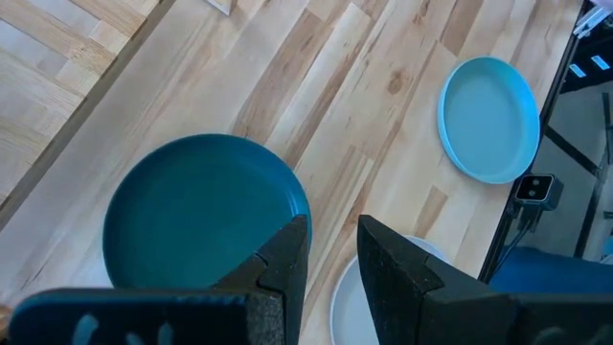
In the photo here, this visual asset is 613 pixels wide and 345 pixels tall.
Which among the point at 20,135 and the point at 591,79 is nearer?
the point at 20,135

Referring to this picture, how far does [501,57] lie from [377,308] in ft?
1.794

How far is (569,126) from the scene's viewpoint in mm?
1906

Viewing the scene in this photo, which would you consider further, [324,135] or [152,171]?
[324,135]

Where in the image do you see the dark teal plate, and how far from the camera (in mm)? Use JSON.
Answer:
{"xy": [200, 211], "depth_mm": 326}

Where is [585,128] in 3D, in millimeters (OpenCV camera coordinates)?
(1772, -296, 1959)

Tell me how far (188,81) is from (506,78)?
1.519 ft

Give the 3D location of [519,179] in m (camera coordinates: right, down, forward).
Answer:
(0.328, 0.007, 0.477)

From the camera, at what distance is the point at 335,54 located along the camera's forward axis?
15.55 inches

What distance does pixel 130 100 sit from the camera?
317mm

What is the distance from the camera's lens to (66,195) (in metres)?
0.294

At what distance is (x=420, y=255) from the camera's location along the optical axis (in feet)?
0.243

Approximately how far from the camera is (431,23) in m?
0.448

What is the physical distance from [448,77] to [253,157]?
1.034 ft

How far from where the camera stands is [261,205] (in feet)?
1.134

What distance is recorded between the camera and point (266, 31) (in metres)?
0.367

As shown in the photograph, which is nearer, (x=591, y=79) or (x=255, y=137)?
(x=255, y=137)

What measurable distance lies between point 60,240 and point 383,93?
0.396m
